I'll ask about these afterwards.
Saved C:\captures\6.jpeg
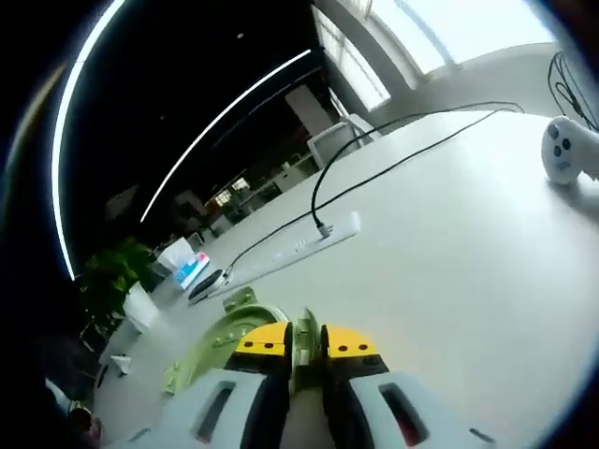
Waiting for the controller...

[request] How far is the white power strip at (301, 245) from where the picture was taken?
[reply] approximately 11.1 inches
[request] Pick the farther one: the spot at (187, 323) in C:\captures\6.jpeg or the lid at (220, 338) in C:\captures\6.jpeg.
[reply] the spot at (187, 323) in C:\captures\6.jpeg
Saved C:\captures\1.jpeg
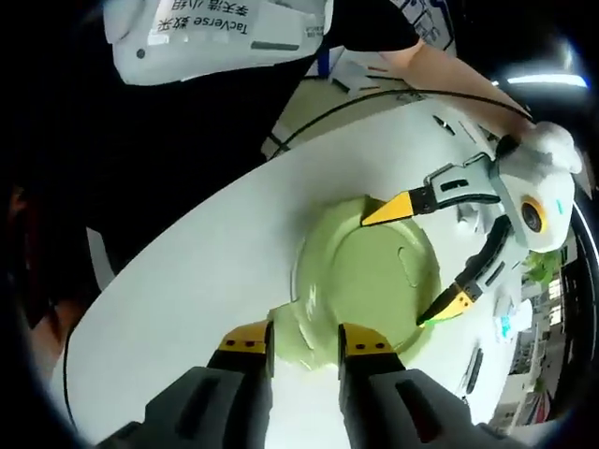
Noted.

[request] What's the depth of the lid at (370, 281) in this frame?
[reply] approximately 6.3 inches
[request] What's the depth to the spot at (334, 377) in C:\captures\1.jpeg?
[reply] approximately 7.0 inches
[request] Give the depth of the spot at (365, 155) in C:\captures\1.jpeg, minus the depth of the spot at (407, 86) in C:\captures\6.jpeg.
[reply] -37.2 inches
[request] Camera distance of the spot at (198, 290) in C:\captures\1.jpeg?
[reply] approximately 6.5 inches
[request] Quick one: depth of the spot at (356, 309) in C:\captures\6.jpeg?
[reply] approximately 5.1 inches
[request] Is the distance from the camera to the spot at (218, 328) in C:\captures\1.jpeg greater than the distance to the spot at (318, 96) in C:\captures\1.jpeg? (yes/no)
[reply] no
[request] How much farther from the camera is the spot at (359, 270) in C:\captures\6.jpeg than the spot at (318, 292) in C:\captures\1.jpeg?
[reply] 1.1 inches
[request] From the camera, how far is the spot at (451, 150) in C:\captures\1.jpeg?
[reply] approximately 23.5 inches
